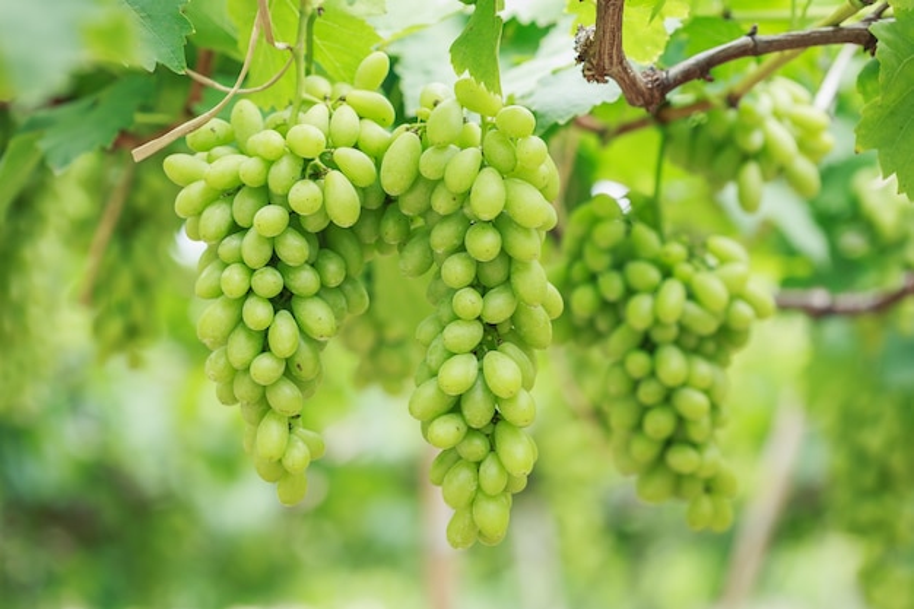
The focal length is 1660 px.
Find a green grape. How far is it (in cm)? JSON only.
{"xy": [400, 164], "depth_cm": 75.7}
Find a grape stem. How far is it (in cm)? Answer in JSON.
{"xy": [722, 57], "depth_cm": 83.8}
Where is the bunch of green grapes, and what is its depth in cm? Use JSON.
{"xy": [476, 292], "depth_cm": 75.5}
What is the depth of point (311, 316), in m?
0.754
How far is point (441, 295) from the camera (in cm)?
78.6
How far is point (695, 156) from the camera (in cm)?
104.2
